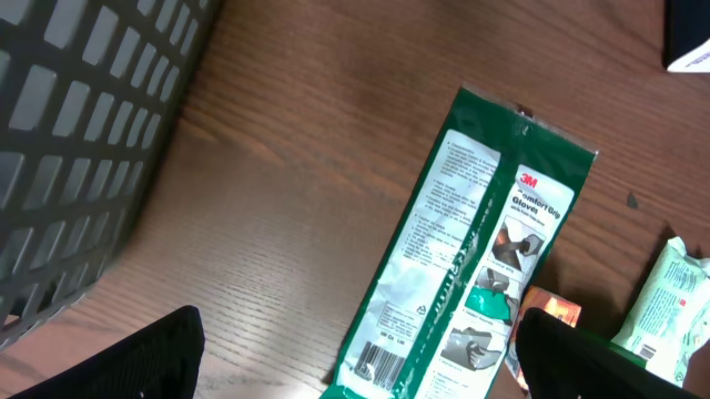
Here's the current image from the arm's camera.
[request] Is the green glove pack at pixel (506,167) left or right of the robot hand? Reply in plain English.
[reply] It's right for the green glove pack at pixel (506,167).
[request] How far should the fingers shift up or down, in the wrist frame, to be in line with the grey basket at pixel (100,55) (centimeters)? Reply in plain English.
[reply] 5.9 cm up in the tool frame.
[request] The grey basket at pixel (100,55) is on the left or the right of the end effector? Reply in plain English.
[reply] Left for the grey basket at pixel (100,55).
[request] How far forward along the tool axis does the green glove pack at pixel (506,167) sit relative to the gripper's fingertips (centimeters)? Reply in plain English.
[reply] Approx. 22.3 cm.
[request] From the fingertips, how far forward (along the gripper axis) is the grey basket at pixel (100,55) (centimeters)? Reply in plain English.
[reply] About 11.0 cm.
